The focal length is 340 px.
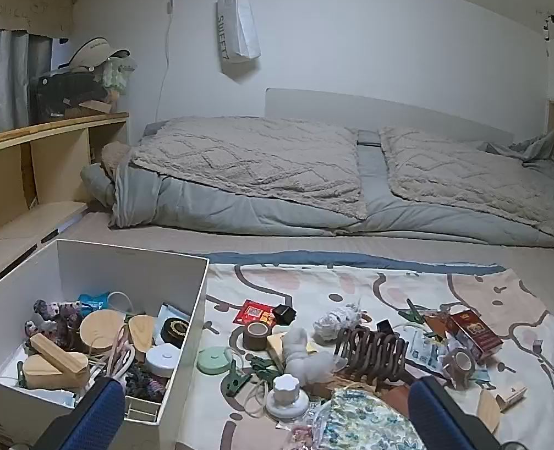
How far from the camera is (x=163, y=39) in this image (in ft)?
3.795

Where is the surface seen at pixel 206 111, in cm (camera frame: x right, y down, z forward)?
(-27.1, -45.2, 126.4)

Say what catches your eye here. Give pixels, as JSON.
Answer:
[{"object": "half-filled white box", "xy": [178, 313]}]

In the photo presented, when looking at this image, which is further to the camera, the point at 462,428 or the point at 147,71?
the point at 147,71

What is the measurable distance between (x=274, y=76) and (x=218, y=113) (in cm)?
26.3

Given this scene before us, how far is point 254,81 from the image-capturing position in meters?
1.231

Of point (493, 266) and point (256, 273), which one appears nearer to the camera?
point (256, 273)

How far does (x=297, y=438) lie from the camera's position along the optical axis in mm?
291

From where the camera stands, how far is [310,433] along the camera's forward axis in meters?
0.295

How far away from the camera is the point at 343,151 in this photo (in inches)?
42.46

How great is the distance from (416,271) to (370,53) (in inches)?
37.77

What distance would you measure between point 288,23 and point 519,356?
50.47 inches

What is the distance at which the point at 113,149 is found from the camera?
986 millimetres

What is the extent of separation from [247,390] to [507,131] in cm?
159.9

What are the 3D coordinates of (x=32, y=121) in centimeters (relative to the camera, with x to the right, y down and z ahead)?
(-88.8, -43.3, 98.0)

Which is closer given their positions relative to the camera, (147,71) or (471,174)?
(471,174)

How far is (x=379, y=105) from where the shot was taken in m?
1.261

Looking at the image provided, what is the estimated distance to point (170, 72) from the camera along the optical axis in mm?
1205
